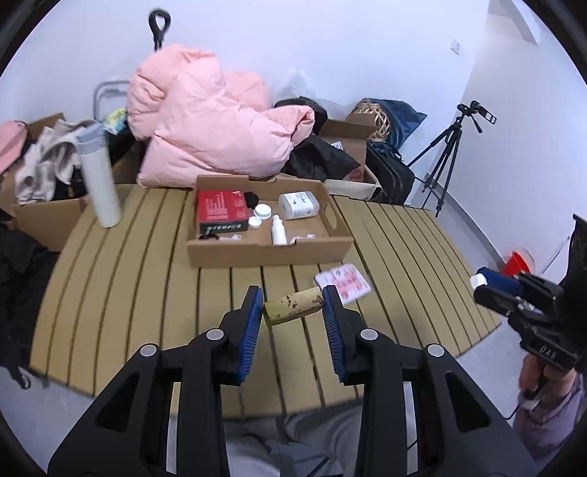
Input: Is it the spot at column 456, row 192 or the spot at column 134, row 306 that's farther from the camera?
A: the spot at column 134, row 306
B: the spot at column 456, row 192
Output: B
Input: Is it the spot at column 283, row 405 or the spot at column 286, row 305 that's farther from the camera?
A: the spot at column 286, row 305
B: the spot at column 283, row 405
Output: B
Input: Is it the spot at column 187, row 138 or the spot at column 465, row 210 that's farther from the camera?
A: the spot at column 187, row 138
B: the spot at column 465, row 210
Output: B
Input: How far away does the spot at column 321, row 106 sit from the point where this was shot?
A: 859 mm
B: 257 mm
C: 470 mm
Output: A
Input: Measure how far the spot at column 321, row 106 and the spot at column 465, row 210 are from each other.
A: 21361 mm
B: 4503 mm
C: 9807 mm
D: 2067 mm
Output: D
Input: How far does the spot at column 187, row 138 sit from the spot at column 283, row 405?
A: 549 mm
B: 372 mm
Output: A
